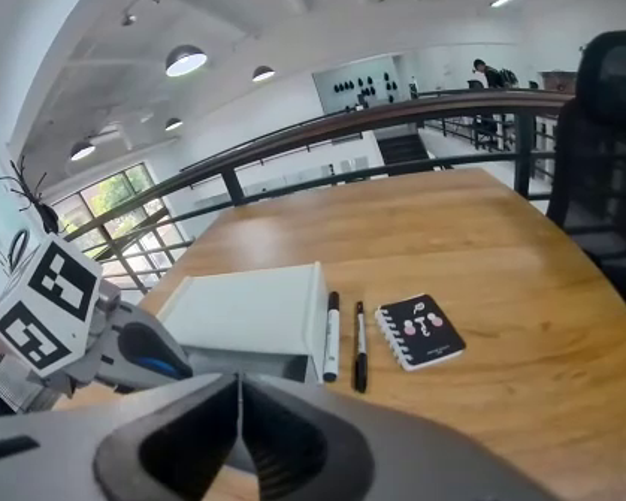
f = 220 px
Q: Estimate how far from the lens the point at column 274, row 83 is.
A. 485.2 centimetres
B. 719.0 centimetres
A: A.
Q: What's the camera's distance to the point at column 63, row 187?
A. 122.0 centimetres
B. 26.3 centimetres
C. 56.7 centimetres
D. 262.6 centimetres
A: D.
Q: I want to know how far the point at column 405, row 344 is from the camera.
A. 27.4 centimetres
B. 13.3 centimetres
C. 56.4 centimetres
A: A.
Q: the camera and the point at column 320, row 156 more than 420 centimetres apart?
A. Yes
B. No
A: A.
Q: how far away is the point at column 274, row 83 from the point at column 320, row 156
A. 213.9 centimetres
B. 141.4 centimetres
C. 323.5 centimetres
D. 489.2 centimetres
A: A.
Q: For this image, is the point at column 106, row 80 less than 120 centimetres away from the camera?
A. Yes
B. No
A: B.
